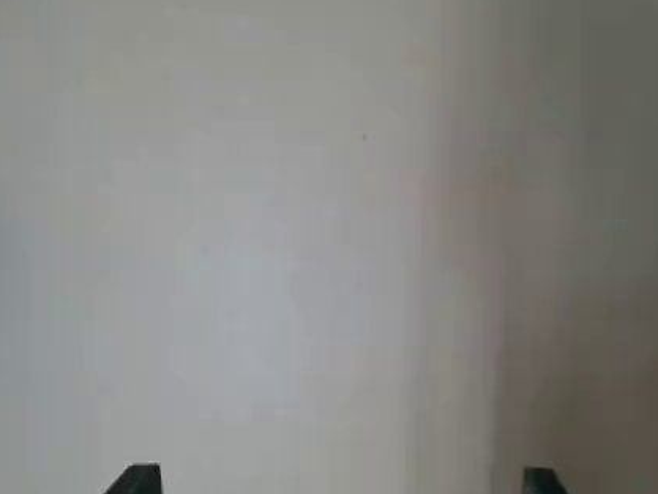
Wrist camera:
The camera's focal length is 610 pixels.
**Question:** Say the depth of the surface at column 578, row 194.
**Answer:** about 0.553m

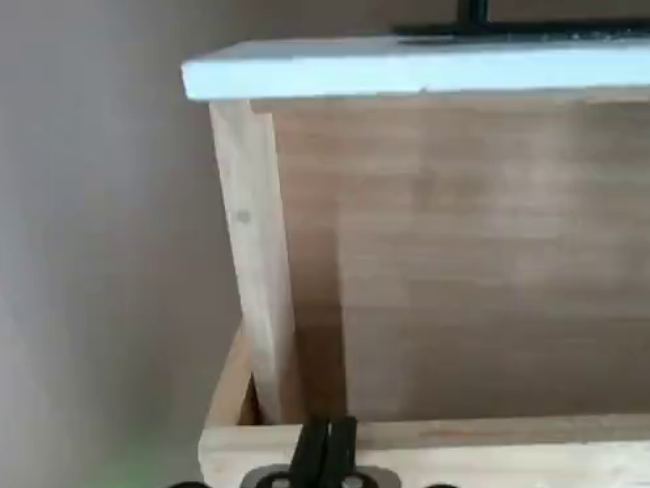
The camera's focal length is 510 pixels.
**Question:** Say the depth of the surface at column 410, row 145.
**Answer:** about 0.194m

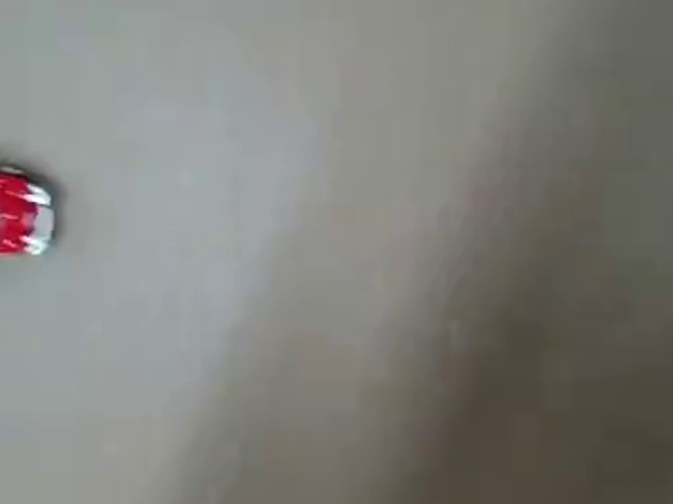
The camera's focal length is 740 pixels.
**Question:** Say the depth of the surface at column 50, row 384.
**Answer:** about 0.446m

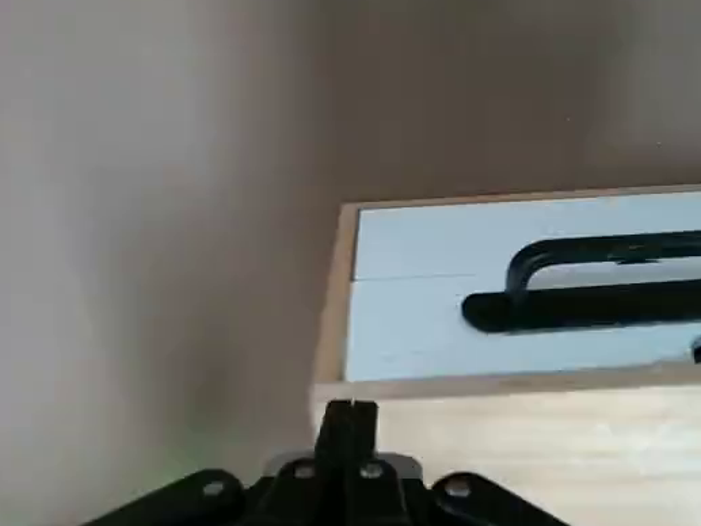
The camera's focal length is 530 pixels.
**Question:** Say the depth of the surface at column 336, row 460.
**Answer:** about 0.119m

